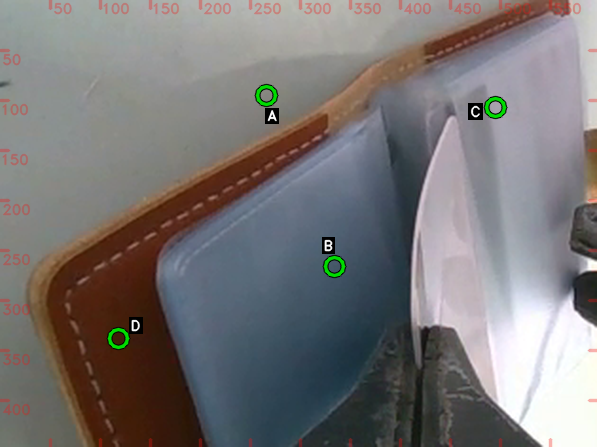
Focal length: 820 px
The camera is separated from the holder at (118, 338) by 11 cm.
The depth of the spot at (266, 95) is 14 cm.
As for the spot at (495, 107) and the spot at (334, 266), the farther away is the spot at (495, 107).
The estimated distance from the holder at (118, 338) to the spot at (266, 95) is 5 cm.
